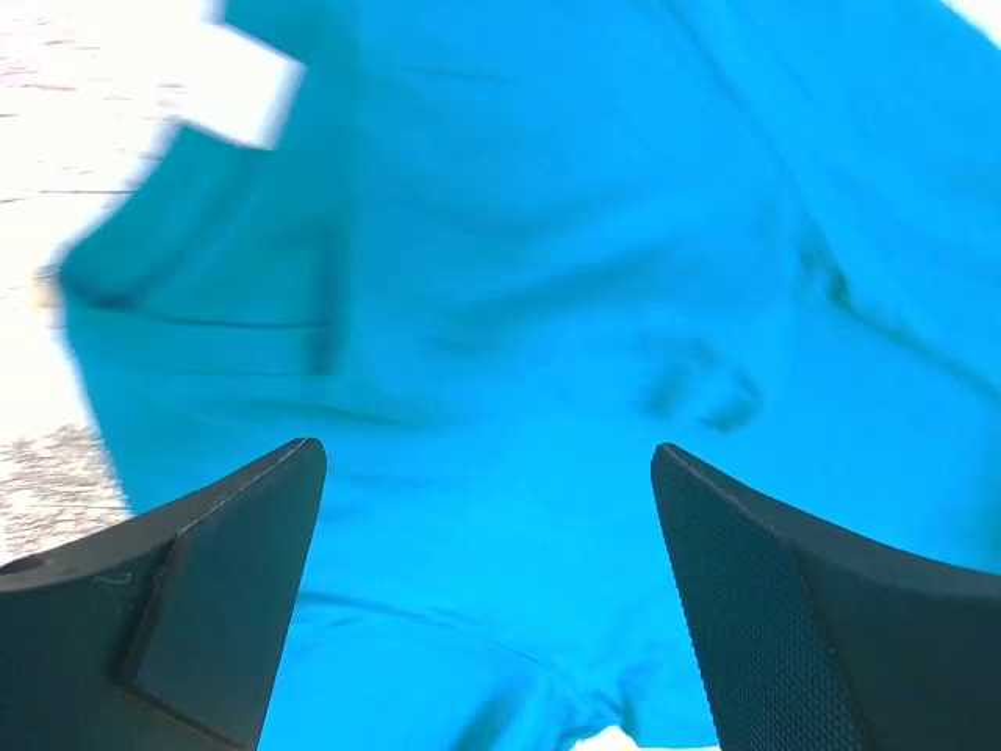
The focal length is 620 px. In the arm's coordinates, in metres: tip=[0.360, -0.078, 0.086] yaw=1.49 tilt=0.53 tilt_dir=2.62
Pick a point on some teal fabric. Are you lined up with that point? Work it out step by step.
Teal fabric: pixel (543, 241)
Spot straight below the gripper: (436, 355)
Error right in the image: about 0.037 m
Error up in the image: about 0.038 m
Image right, in the arm's axes = (cos(yaw), sin(yaw)) = (cos(1.49), sin(1.49)) = (0.081, 0.997)
Image up, in the arm's axes = (-sin(yaw), cos(yaw)) = (-0.997, 0.081)
Move = error right * image right + error up * image up = 0.037 * (0.081, 0.997) + 0.038 * (-0.997, 0.081) = (-0.035, 0.040) m
Target = tip + move = (0.360, -0.078) + (-0.035, 0.040) = (0.325, -0.038) m
Length of the move = sqrt((-0.035)^2 + 0.040^2) = 0.053 m
Lined up (within 0.02 m)? 0.053 >= 0.02, so no
